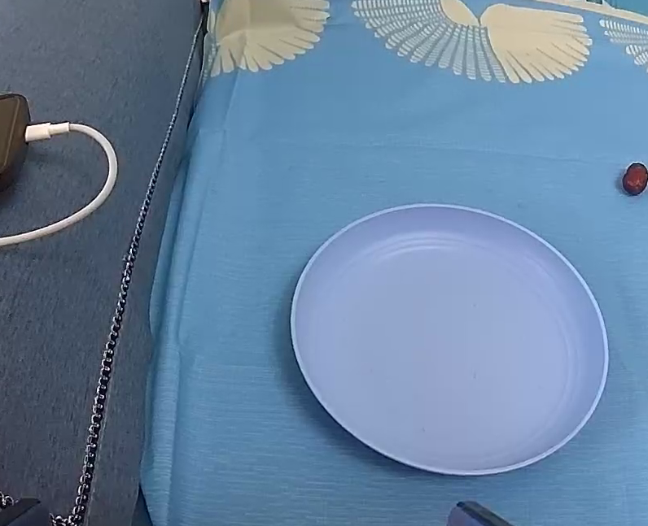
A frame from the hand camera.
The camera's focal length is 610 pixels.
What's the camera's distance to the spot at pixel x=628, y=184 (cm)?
The camera is 47.3 centimeters from the spot at pixel x=628, y=184.
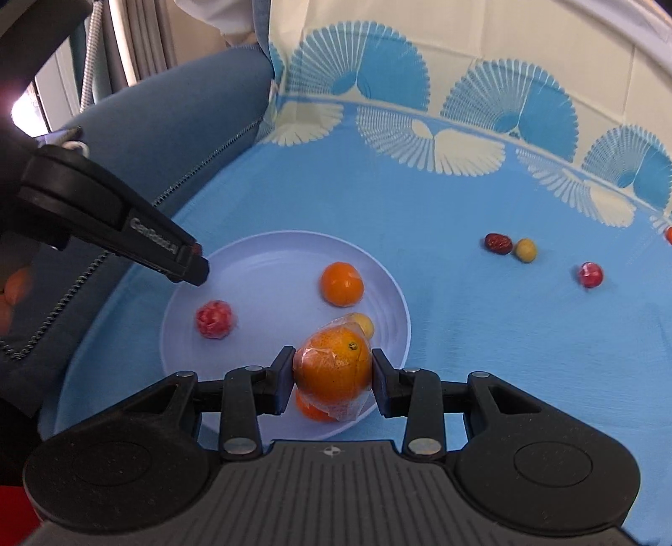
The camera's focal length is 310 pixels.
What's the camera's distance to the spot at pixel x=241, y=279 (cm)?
The camera is 28.3 centimeters from the spot at pixel x=241, y=279.
